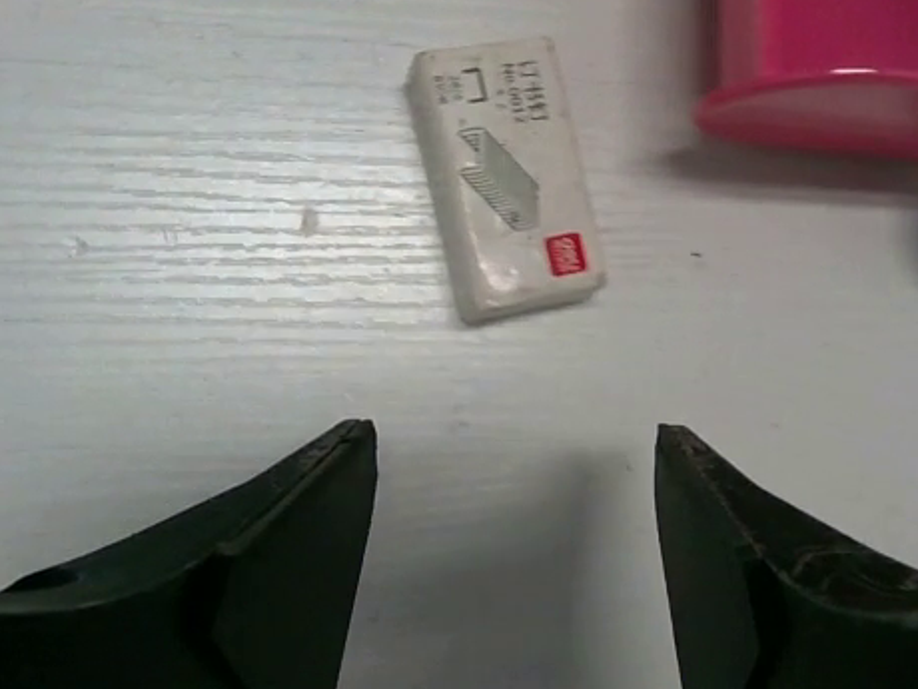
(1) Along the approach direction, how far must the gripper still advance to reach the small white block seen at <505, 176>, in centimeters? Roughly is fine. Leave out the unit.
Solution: 5
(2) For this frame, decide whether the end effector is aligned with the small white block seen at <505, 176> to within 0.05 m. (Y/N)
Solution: Y
